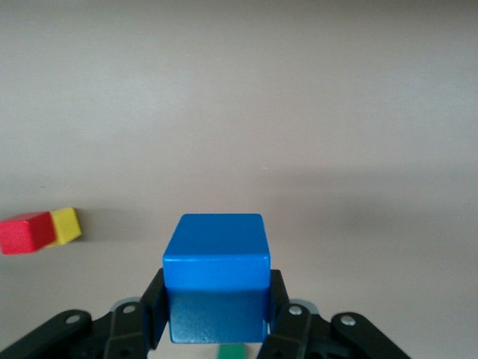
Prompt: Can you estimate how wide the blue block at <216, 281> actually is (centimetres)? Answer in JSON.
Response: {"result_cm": 4.8}

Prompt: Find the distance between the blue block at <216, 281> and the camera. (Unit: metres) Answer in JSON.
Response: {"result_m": 0.132}

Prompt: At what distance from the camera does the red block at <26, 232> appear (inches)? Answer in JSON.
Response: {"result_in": 15.8}

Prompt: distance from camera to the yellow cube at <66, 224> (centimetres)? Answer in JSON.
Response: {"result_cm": 47.2}

